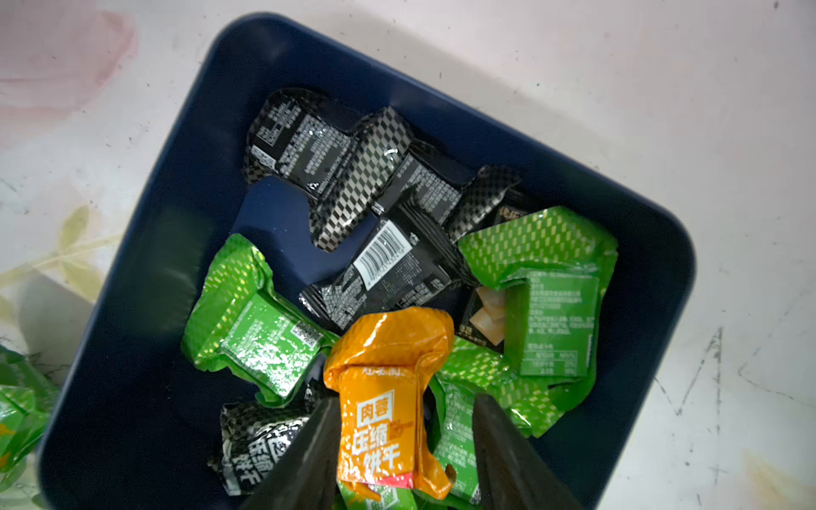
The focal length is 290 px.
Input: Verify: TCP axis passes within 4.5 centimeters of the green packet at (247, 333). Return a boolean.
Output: false
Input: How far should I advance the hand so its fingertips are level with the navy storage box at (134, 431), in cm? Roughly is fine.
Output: 2 centimeters
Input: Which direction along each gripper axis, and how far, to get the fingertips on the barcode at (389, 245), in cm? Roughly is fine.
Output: 1 centimeter to the left, 4 centimeters up, 4 centimeters forward
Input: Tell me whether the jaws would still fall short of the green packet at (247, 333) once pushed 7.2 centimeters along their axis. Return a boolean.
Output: false
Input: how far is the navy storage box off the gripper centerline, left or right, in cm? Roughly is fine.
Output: 13 centimeters to the left
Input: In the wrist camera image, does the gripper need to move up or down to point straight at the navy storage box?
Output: down
